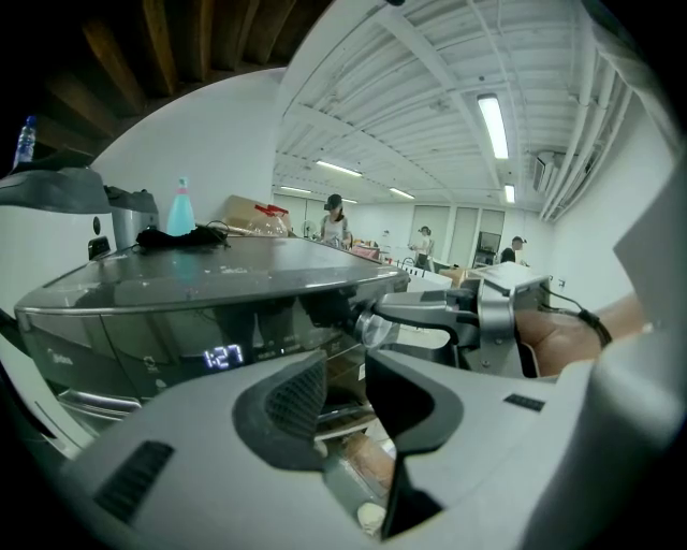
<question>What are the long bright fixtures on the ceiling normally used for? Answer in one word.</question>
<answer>Lighting</answer>
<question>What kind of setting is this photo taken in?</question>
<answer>It is a large indoor room with white walls, a white ceiling and a few people in the background.</answer>
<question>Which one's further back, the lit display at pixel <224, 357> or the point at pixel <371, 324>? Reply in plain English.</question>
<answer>The farther one is the point at pixel <371, 324>.</answer>
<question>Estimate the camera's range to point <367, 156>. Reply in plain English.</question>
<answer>Around 3.17 metres.</answer>
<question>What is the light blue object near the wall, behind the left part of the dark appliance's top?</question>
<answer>It is a light blue spray bottle with a pink top.</answer>
